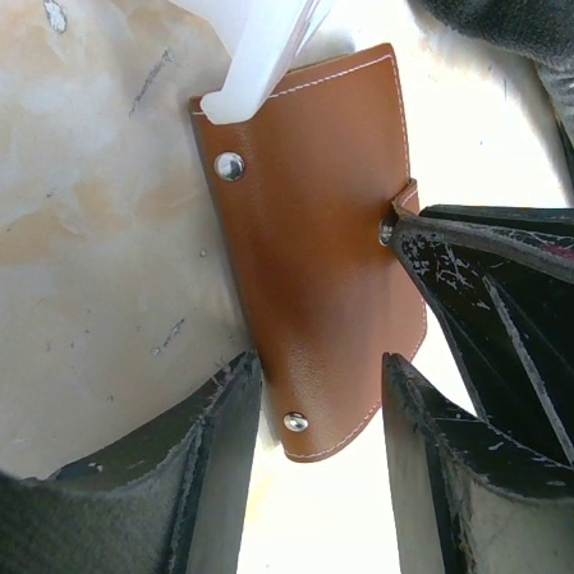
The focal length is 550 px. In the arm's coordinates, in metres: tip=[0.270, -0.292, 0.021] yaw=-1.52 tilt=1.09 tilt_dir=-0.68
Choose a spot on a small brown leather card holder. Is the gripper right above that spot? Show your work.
Small brown leather card holder: pixel (315, 169)
Spot straight below the gripper: (307, 364)
Gap right in the picture ≈ -0.001 m
Gap up in the picture ≈ 0.051 m
Picture right, in the arm's axes = (cos(yaw), sin(yaw)) = (cos(-1.52), sin(-1.52)) = (0.051, -0.999)
Picture up, in the arm's axes = (-sin(yaw), cos(yaw)) = (0.999, 0.051)
Move = gap right × picture right + gap up × picture up = -0.001 × (0.051, -0.999) + 0.051 × (0.999, 0.051) = (0.051, 0.004) m
New position = tip + move = (0.270, -0.292) + (0.051, 0.004) = (0.321, -0.288) m
Length of the move = √(0.051² + 0.004²) = 0.051 m
Lined up (within 0.02 m)? 0.051 ≥ 0.02, so no
